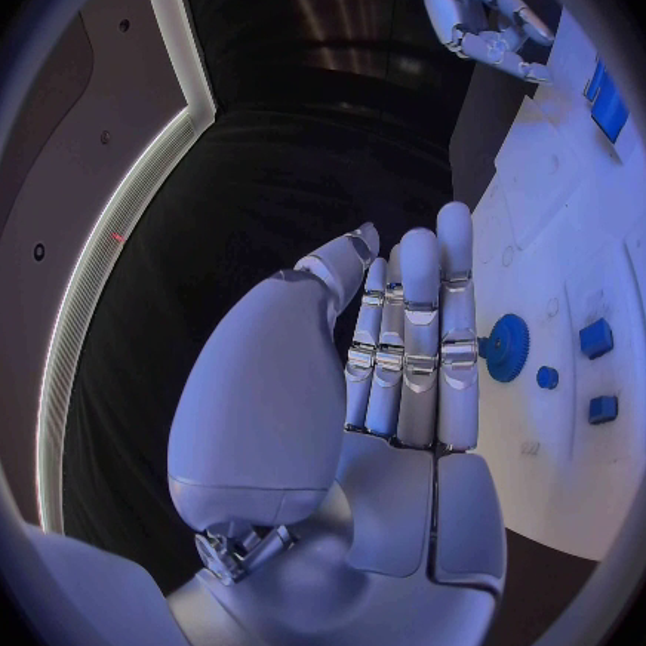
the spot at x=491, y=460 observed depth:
15.8 centimeters
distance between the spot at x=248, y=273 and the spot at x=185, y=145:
116.6 centimeters
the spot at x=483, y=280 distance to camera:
25.0 centimeters
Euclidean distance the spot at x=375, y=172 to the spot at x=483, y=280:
68.9 centimeters
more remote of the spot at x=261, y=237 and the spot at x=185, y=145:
the spot at x=185, y=145
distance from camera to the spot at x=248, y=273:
66.6 centimeters
